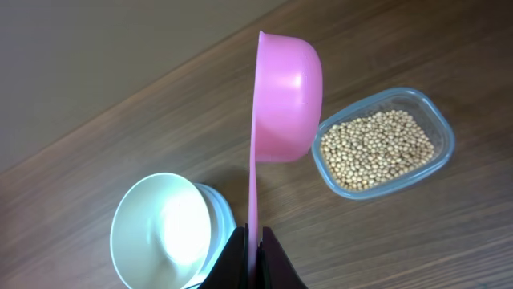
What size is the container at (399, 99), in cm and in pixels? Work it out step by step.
Actual size ~ 15.9 cm
Edges: (321, 174), (441, 114)
Apparent size = sqrt((441 - 321)**2 + (174 - 114)**2) = 134 px
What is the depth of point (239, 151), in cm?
46.9
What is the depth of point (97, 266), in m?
0.500
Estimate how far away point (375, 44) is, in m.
0.441
